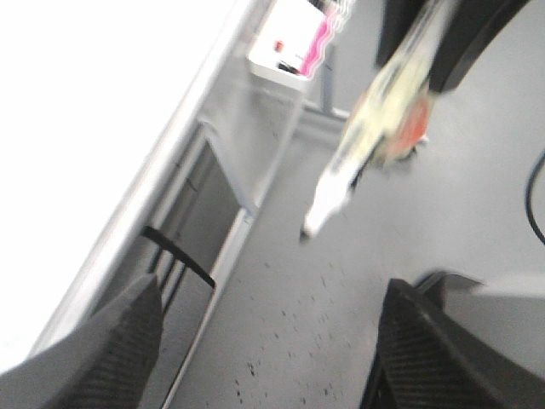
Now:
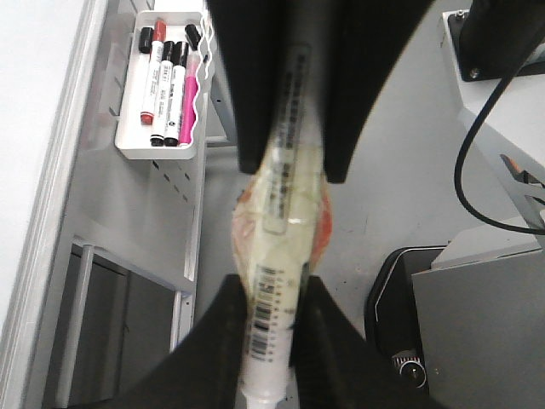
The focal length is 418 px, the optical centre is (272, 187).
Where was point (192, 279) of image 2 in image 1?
[257, 205]
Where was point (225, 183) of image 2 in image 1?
[304, 148]
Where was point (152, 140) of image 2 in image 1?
[278, 64]
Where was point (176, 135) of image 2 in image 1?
[298, 67]
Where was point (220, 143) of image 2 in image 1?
[314, 110]
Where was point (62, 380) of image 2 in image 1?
[159, 210]
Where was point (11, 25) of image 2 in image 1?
out of view
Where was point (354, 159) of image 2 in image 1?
[433, 168]
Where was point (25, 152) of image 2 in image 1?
[204, 24]
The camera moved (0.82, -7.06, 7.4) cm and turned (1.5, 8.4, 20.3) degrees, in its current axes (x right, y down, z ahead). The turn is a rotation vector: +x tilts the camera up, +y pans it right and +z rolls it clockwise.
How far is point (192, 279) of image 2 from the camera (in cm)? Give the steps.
Same point in image 1: (257, 205)
Lens distortion: small
Corrected for the turn = (257, 205) rotated by (-1.5, -8.4, -20.3) degrees = (205, 231)
Shift in y = 231 - 279 = -48 px
Pixels from centre = 231 - 187 = 44 px
Depth = (focal length * move down - pixels from centre * move ahead) / shift = (418 * (-7.06) - 44 * 7.4) / (-48) = (-2951.08 - 325.6) / (-48) = -3276.68 / (-48) = 68.3 cm
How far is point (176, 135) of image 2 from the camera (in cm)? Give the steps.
Same point in image 1: (298, 67)
Lens distortion: small
Corrected for the turn = (298, 67) rotated by (-1.5, -8.4, -20.3) degrees = (196, 87)
Shift in y = 87 - 135 = -48 px
Pixels from centre = 87 - 187 = -100 px
Depth = (focal length * move down - pixels from centre * move ahead) / shift = (418 * (-7.06) - (-100) * 7.4) / (-48) = (-2951.08 - (-740)) / (-48) = -2211.08 / (-48) = 46.1 cm
